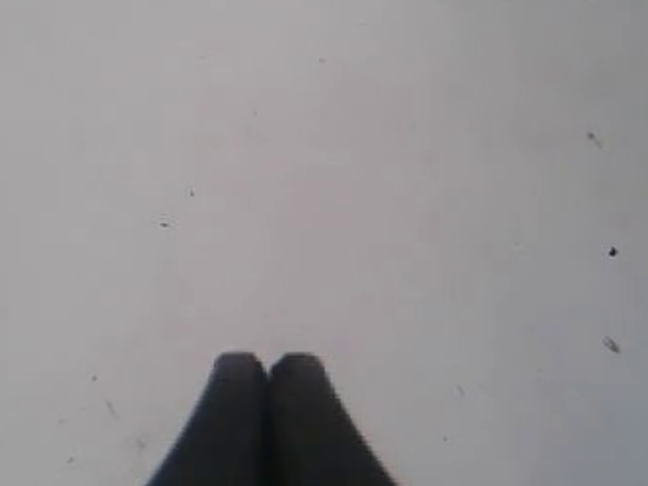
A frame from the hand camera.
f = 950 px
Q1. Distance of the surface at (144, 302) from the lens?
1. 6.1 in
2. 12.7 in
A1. 2.

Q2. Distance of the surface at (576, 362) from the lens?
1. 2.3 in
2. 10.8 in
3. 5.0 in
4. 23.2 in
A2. 2.

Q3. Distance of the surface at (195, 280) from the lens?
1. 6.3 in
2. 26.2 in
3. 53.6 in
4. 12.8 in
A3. 4.

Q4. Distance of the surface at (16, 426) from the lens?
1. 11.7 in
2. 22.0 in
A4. 1.

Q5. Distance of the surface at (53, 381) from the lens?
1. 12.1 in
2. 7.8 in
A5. 1.

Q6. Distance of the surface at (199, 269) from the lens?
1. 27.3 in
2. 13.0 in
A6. 2.

